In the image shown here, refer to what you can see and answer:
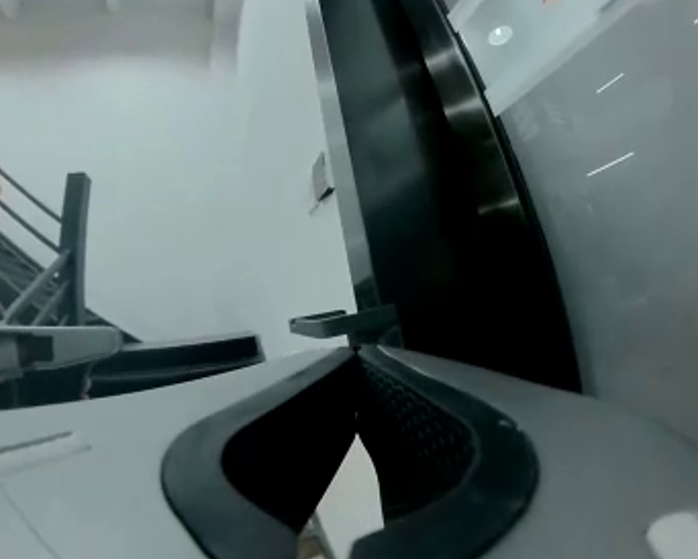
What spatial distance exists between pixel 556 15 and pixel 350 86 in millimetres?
335

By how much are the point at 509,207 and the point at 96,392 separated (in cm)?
236.4

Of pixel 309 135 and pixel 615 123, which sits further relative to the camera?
pixel 309 135

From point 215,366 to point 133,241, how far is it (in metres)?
1.970

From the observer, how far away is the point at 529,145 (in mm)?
380

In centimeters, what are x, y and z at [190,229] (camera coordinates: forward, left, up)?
(325.7, 179.4, 49.8)

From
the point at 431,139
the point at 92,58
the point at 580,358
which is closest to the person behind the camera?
the point at 580,358

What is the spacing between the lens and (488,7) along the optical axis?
1.146 ft

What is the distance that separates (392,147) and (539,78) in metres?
0.245

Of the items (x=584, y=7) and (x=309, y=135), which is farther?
(x=309, y=135)

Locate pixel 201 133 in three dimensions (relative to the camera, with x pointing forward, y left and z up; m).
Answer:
(3.329, 1.884, 1.734)

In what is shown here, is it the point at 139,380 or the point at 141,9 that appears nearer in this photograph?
the point at 139,380

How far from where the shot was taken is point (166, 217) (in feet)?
10.428

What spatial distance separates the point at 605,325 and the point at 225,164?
3844 millimetres

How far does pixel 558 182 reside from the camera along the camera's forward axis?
0.356m

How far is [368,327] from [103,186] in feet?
13.212

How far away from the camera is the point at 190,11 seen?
3.318 meters

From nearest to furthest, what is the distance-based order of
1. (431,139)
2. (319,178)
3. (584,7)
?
(584,7)
(431,139)
(319,178)

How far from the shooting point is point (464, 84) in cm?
43.8

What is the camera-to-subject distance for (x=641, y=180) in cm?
25.6

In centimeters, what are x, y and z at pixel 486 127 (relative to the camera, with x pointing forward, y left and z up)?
(42.2, -22.3, 23.3)

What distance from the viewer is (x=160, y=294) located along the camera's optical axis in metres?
3.129

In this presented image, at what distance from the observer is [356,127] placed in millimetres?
428
